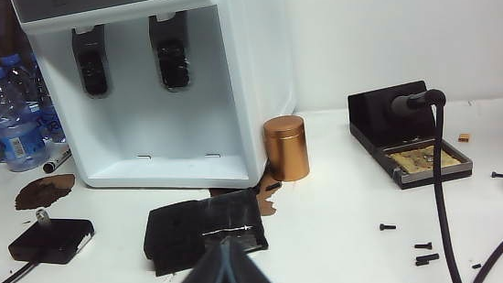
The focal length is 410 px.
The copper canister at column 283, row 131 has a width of 4.3 centimetres.
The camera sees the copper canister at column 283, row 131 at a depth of 44.8 centimetres.
